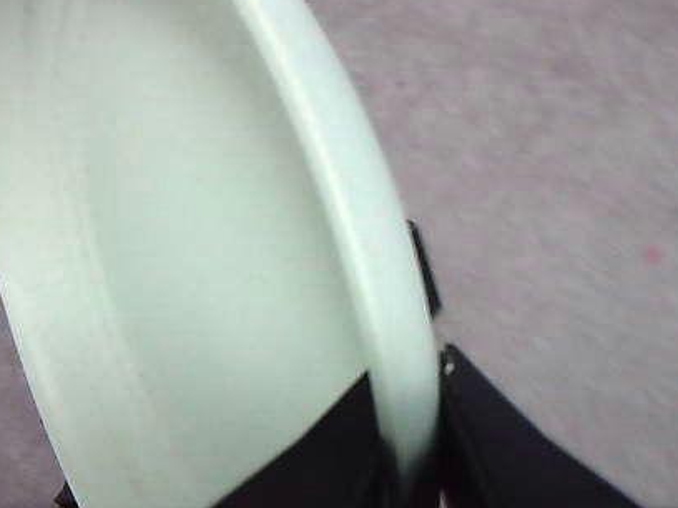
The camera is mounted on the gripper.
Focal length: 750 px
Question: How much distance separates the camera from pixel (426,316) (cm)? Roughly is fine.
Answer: about 11 cm

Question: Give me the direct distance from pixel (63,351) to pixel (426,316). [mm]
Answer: about 157 mm

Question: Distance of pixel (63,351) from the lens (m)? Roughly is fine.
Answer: about 0.23 m

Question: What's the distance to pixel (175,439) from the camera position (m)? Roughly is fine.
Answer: about 0.22 m

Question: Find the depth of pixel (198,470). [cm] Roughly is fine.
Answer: about 22 cm

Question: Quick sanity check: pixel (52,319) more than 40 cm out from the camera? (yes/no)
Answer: no

